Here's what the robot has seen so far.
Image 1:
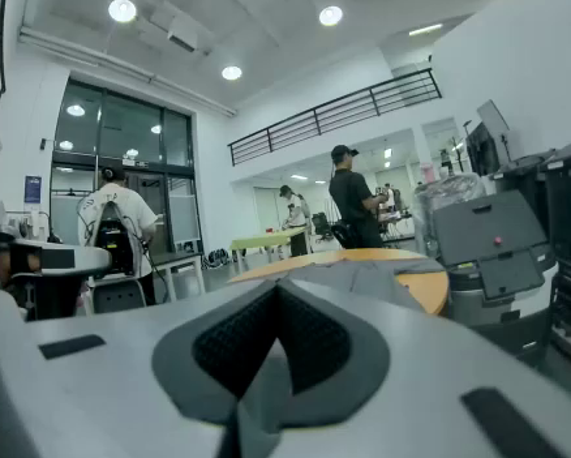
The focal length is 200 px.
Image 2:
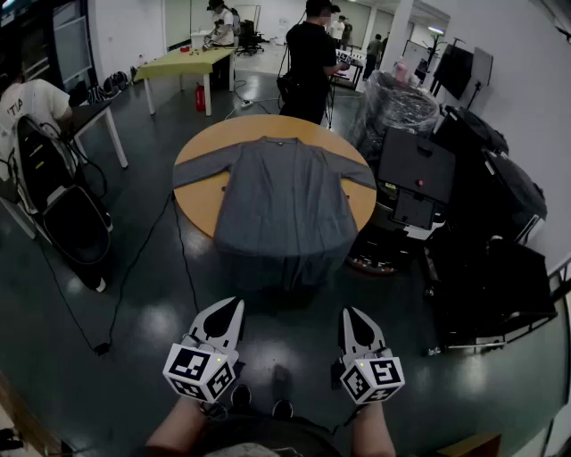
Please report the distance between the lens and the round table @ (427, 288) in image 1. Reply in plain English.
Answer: By my estimate, the round table @ (427, 288) in image 1 is 58 centimeters from the camera.
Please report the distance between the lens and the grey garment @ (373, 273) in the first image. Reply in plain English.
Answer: The grey garment @ (373, 273) in the first image sits 79 centimeters from the camera.
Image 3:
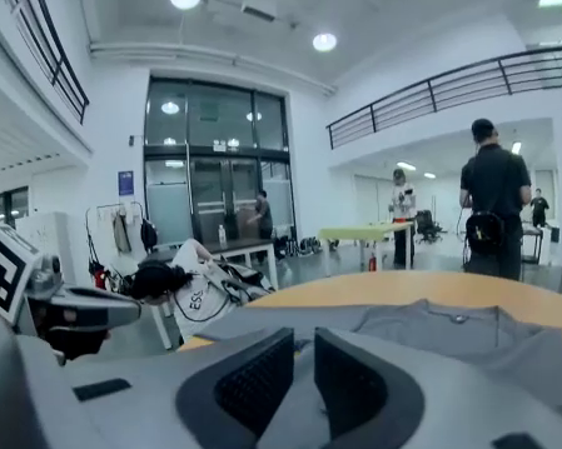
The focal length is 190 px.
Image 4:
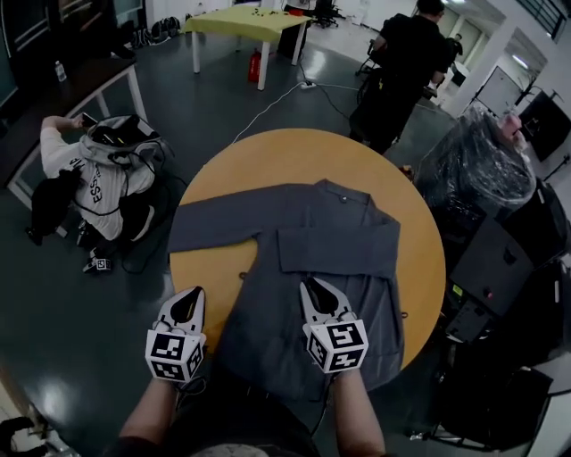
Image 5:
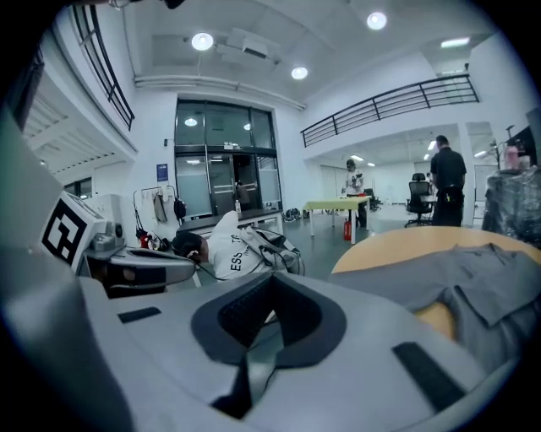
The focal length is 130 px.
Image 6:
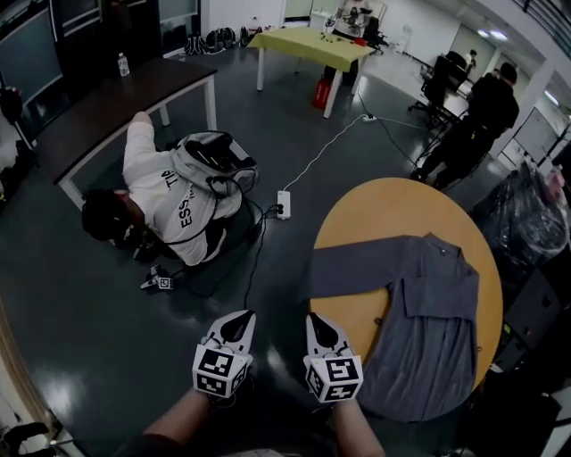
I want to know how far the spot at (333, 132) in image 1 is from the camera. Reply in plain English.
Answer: By my estimate, the spot at (333, 132) in image 1 is 427 centimeters from the camera.
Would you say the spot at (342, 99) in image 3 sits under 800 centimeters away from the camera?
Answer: Yes.
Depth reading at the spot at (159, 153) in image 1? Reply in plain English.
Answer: The estimated depth of the spot at (159, 153) in image 1 from the camera is 430 centimeters.
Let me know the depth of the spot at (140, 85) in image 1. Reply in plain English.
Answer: The depth of the spot at (140, 85) in image 1 is 321 centimeters.
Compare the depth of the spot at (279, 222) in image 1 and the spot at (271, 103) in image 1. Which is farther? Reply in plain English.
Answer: Between the spot at (279, 222) in image 1 and the spot at (271, 103) in image 1, the more distant from the lens is the spot at (279, 222) in image 1.
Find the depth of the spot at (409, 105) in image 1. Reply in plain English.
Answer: Seen from the camera, the spot at (409, 105) in image 1 lies at a depth of 346 centimeters.
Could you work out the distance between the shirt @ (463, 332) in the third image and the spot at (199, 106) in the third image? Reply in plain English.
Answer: The straight-line distance between the shirt @ (463, 332) in the third image and the spot at (199, 106) in the third image is 538 centimeters.
